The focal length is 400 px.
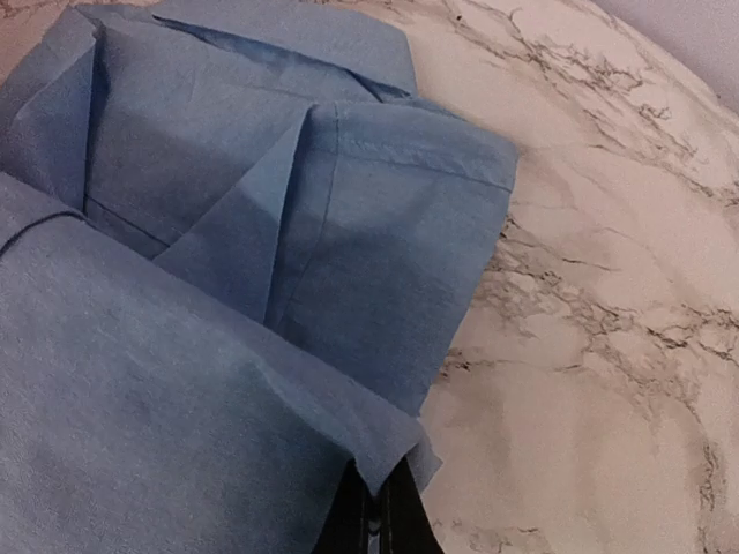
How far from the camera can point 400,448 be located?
8.4 centimetres

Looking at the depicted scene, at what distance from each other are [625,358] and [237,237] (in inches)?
6.47

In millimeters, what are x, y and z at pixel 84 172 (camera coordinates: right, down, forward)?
(-119, -44, 140)

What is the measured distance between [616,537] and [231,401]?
169 millimetres

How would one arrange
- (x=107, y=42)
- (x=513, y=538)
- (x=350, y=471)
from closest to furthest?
1. (x=350, y=471)
2. (x=513, y=538)
3. (x=107, y=42)

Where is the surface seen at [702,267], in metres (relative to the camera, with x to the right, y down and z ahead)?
(0.184, -0.004, 0.159)

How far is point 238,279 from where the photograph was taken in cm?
12.9

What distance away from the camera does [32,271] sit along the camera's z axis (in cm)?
9.9

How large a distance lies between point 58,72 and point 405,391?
21.2 centimetres

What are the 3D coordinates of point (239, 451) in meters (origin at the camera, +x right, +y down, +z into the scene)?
(-0.031, 0.045, 0.091)

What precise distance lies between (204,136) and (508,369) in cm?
14.8

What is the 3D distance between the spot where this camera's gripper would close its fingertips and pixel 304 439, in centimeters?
1.9

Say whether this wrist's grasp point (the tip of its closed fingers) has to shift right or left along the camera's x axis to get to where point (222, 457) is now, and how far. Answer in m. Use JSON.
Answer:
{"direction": "left", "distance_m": 0.037}

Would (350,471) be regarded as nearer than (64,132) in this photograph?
Yes

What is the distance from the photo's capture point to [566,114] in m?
0.174

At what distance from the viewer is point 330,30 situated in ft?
0.545

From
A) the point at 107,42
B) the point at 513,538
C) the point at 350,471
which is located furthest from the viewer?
the point at 107,42

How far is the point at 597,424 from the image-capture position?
0.136m

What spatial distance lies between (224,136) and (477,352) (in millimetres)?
127

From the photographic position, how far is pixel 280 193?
0.440 feet

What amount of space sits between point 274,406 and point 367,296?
53 mm

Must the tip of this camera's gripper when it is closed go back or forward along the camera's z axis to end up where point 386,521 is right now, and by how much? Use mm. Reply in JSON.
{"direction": "back", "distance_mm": 27}

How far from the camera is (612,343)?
14.5 cm

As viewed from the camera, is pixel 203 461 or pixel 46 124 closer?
pixel 203 461

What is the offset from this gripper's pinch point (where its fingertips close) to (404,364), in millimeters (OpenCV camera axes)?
(14, -22, 36)

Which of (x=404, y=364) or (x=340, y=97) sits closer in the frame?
(x=404, y=364)

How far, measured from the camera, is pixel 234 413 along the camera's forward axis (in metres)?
0.093
